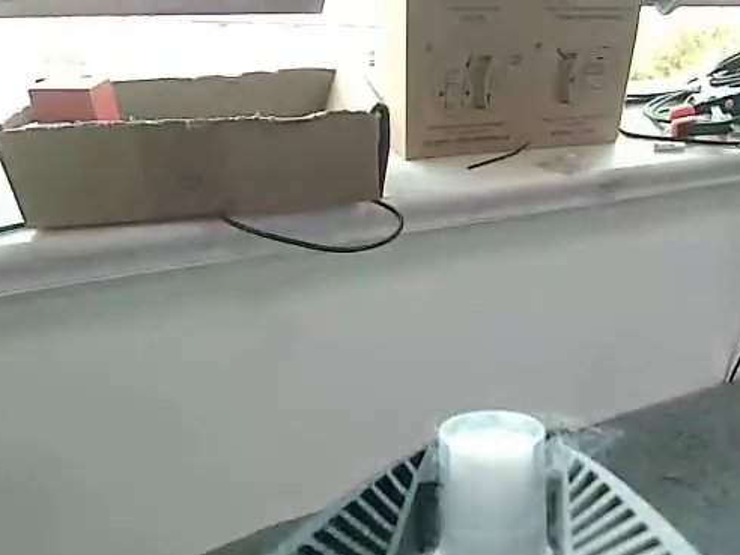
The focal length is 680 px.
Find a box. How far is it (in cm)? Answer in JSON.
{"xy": [254, 143], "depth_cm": 34.1}
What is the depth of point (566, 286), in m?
0.565
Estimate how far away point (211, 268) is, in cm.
42.3
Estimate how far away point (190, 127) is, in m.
0.329
